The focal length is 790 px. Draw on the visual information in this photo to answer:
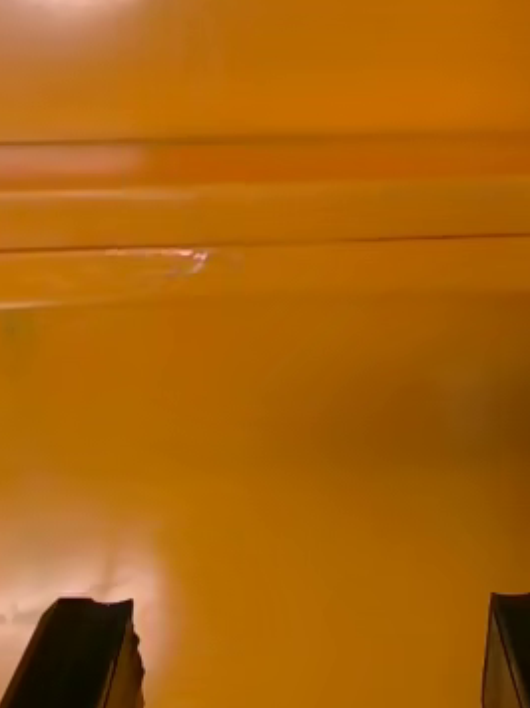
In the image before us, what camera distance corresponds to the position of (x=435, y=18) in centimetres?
23.3

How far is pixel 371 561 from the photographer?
0.994 feet

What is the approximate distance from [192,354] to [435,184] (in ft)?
0.374

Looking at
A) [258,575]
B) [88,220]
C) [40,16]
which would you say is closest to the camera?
[88,220]

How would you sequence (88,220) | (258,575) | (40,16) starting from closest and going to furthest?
(88,220) → (40,16) → (258,575)

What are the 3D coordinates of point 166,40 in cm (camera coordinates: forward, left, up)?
(23.5, 3.1, 9.7)

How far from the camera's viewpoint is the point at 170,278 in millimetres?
198

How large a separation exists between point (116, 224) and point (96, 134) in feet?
0.217

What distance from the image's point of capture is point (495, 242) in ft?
0.635

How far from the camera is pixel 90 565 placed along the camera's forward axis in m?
0.301

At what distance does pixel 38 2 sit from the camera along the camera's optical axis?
23.0cm

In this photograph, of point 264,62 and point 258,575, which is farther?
point 258,575

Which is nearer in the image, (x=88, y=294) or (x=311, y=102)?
(x=88, y=294)

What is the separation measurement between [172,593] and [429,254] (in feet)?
0.574

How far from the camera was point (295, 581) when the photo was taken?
0.305m

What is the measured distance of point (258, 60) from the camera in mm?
237

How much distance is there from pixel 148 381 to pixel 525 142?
0.149m

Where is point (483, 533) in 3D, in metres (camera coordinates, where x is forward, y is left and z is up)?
(0.300, -0.082, -0.067)

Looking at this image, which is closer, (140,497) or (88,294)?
(88,294)

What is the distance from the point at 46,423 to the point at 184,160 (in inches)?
4.33

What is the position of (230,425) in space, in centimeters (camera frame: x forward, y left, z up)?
(28.2, 1.2, -2.4)

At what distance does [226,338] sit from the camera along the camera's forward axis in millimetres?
270

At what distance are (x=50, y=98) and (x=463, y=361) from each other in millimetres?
163
